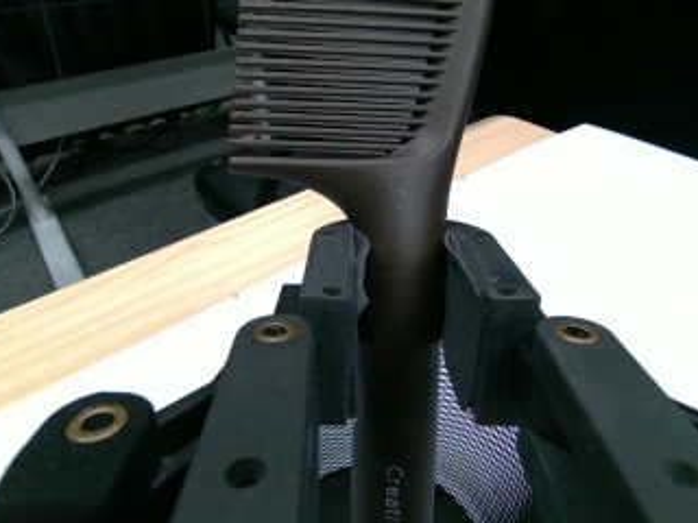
### I need the actual distance from the spot at (49,157) to the spot at (230,332), not the on-screen one. Report lengths in inches.
69.4

### Is the comb near (384,142) more in the foreground than the spot at (504,341)?
no

### What's the depth to the spot at (472,297) in inches?
3.3

### Tell me the distance between the spot at (378,118) and the spot at (664,203). Report lengths in inches.
14.0

